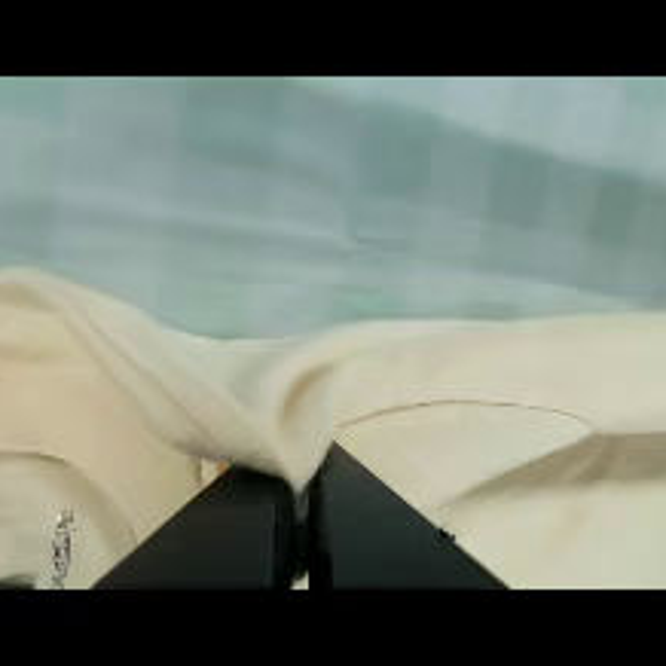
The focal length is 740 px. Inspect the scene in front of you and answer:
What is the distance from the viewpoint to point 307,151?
0.281m

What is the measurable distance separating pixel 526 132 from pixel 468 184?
0.138 ft

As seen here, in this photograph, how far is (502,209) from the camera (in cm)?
34.8

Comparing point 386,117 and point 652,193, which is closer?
point 386,117

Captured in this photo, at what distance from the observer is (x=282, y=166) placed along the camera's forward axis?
0.276 metres

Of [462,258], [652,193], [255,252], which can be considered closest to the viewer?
[255,252]

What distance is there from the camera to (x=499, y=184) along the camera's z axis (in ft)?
1.127

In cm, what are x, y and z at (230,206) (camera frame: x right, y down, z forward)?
(-3.7, -4.6, 26.8)

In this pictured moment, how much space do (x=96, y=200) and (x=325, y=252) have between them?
95 mm

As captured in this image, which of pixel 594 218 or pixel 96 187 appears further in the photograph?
pixel 594 218

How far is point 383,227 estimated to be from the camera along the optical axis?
310 millimetres

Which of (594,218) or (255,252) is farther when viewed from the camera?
(594,218)

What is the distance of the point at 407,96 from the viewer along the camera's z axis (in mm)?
302

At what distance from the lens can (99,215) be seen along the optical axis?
0.789 ft

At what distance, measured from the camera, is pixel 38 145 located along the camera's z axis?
0.739ft

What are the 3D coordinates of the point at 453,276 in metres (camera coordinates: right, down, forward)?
(0.055, -0.026, 0.339)

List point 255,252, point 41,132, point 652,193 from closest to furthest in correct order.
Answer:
point 41,132, point 255,252, point 652,193

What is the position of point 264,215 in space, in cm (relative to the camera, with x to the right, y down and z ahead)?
(-2.6, -4.4, 27.7)

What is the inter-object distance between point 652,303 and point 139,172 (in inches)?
12.42

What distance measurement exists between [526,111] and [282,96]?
5.18 inches

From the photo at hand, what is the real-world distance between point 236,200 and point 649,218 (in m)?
0.257

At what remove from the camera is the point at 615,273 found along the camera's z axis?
407mm

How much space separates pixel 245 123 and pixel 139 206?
5.0 centimetres
